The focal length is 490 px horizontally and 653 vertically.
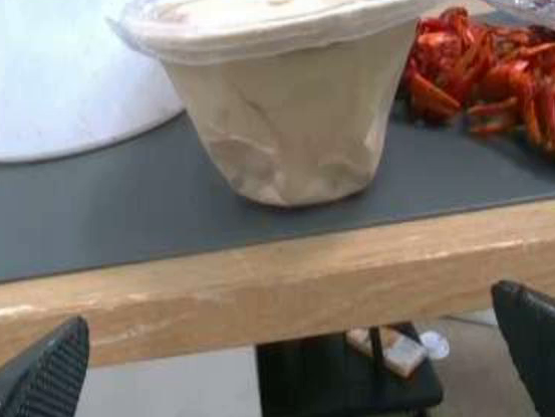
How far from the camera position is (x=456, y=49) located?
299 mm

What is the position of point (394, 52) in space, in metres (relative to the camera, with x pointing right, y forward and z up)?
(0.041, 0.180, 0.041)

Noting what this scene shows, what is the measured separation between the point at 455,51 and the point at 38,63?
0.246 metres

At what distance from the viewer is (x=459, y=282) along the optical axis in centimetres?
18.2

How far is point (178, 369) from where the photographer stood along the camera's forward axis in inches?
39.12

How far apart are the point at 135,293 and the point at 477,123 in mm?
189

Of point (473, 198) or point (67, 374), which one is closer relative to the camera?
point (67, 374)

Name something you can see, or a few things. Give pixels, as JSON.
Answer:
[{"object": "round beige dish", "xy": [285, 66]}]

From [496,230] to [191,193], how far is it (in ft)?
0.459

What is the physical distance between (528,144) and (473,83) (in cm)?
4.0

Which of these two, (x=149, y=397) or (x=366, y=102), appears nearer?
(x=366, y=102)

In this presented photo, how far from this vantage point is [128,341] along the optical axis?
7.09 inches

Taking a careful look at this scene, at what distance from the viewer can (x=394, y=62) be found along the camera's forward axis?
186mm

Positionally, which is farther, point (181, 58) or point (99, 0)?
point (99, 0)

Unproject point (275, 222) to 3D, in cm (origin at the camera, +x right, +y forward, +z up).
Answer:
(-0.1, 21.2, -0.5)

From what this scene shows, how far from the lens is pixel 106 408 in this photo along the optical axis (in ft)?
3.295

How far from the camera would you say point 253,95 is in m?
0.170

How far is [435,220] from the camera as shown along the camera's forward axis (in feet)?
0.655
